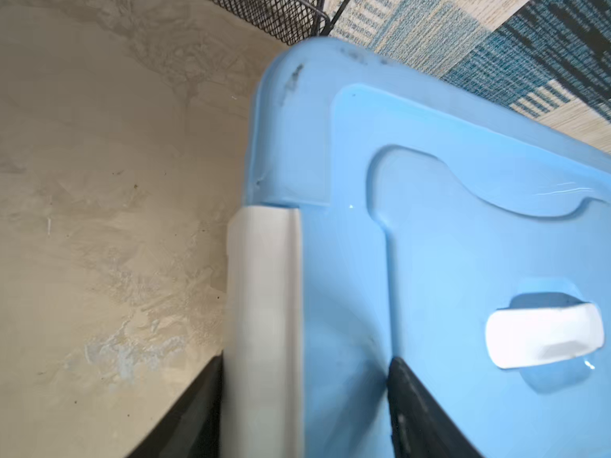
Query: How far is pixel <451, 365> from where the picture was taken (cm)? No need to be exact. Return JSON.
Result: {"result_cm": 11}
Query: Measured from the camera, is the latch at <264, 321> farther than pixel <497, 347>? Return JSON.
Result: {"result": false}
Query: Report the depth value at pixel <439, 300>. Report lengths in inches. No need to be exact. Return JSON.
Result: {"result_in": 5}
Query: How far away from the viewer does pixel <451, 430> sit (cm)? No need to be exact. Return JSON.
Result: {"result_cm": 6}
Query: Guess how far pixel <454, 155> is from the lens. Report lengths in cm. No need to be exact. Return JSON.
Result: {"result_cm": 14}
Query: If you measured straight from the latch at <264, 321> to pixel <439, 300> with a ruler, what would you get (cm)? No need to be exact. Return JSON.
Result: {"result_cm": 8}
